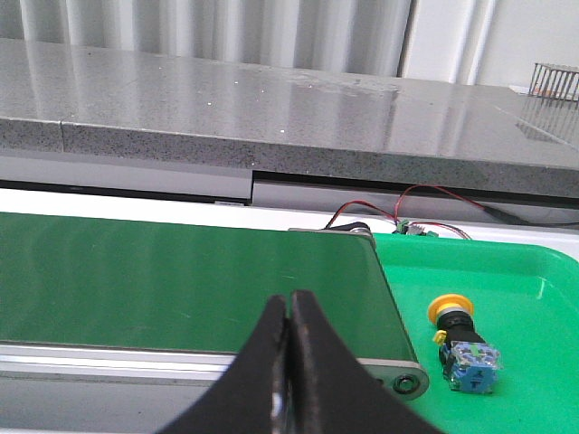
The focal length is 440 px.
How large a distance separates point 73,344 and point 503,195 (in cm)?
53.9

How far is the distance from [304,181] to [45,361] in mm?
384

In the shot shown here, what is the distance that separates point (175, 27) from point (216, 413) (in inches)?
44.03

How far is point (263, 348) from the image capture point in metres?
0.084

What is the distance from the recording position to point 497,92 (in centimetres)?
102.2

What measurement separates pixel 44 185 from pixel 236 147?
254mm

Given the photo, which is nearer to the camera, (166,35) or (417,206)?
(417,206)

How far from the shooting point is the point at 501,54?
1072 millimetres

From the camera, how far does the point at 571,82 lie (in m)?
1.020

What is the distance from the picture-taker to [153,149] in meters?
0.535

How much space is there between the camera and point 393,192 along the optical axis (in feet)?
1.914

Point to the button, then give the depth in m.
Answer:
(461, 344), 0.341 m

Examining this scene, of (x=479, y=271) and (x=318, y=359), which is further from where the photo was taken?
(x=479, y=271)

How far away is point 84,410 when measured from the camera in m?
0.282

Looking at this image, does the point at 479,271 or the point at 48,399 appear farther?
the point at 479,271

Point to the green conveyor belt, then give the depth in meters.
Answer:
(182, 281), 0.315 meters

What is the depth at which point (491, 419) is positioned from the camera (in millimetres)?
315

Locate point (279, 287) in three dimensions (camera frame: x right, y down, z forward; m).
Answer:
(-0.005, 0.058, 0.320)

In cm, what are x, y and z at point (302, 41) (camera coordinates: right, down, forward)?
(3.8, -39.6, 107.1)

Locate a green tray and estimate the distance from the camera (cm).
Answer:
[525, 272], 48.5 cm

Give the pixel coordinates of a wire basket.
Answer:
(556, 81)
